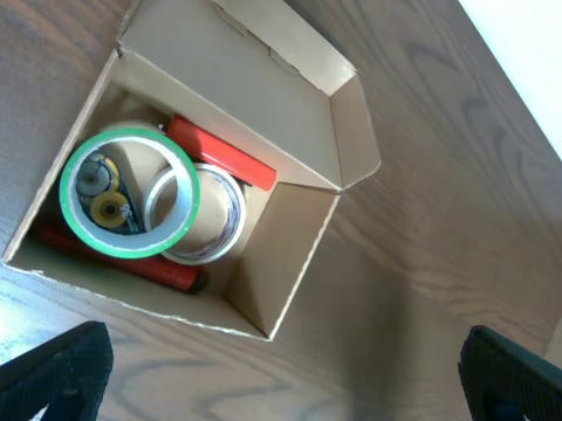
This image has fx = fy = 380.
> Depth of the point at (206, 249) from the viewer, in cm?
Roughly 37.0 cm.
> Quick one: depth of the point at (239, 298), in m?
Roughly 0.362 m.
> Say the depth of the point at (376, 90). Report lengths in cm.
Roughly 48.6 cm.
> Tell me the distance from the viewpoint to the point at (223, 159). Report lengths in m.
Roughly 0.336 m.
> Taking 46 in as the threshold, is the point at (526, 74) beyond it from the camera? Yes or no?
No.
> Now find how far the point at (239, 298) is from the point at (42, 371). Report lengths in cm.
Roughly 29.5 cm.
